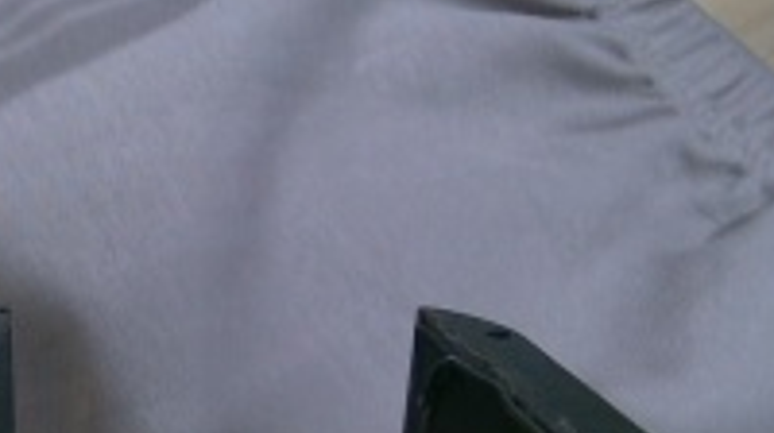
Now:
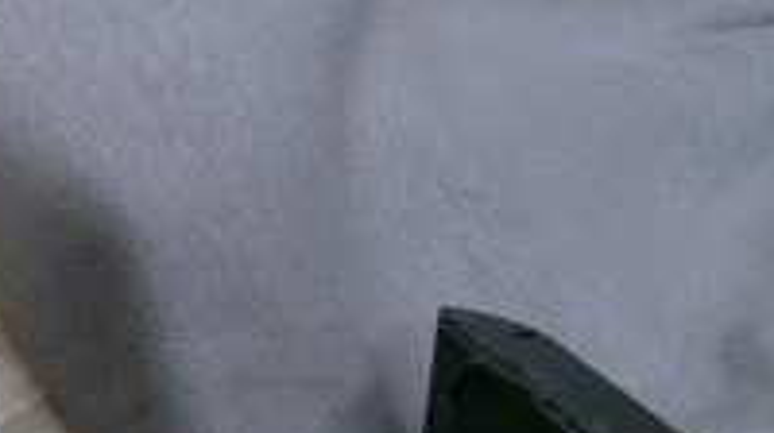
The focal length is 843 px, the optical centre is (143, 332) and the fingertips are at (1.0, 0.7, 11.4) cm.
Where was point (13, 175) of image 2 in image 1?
out of view
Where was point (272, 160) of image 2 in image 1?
[197, 261]
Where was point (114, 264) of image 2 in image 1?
[69, 353]
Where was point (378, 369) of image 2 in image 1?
[294, 426]
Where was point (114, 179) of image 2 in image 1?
[68, 286]
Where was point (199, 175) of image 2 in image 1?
[137, 278]
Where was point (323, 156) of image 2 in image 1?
[239, 255]
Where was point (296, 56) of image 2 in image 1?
[214, 176]
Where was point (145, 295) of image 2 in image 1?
[94, 378]
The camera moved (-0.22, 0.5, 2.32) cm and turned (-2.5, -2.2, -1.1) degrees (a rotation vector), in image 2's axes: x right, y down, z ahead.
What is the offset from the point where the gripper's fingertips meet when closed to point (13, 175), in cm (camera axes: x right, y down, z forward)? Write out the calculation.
In image 1: out of view, so can't triangulate
Depth by eye ≈ 10.0 cm
Right of the camera = (x - centre x) · depth / focal length = (13 - 143) · 10.0 / 843 = -1.5 cm
Down from the camera = (y - centre y) · depth / focal length = (175 - 332) · 10.0 / 843 = -1.9 cm
From the fingertips = (right, down, depth) - fingertips = (-1.5, -1.9, 10.0) - (1.0, 0.7, 11.4) = (-2.5, -2.6, -1.4) cm
If I closed now, would that point be between the fingertips? no
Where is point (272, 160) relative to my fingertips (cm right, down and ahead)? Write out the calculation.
In image 1: (197, 261)
Lens distortion: small
Corrected for the turn = (197, 261) rotated by (2.5, 2.2, 1.1) degrees = (232, 225)
Parallax in y = 225 - 160 = 65 px
Pixels from centre = 225 - 332 = -107 px
Depth = (focal length · move down - pixels from centre · move ahead) / parallax = (843 · 0.5 - (-107) · 2.32) / 65 = (421.5 - (-248.24)) / 65 = 669.74 / 65 = 10.3 cm
Right of the camera = (x - centre x) · depth / focal length = (272 - 143) · 10.3 / 843 = 1.6 cm
Down from the camera = (y - centre y) · depth / focal length = (160 - 332) · 10.3 / 843 = -2.1 cm
From the fingertips = (right, down, depth) - fingertips = (1.6, -2.1, 10.3) - (1.0, 0.7, 11.4) = (0.6, -2.8, -1.1) cm
If I closed now, would that point be between the fingertips? no
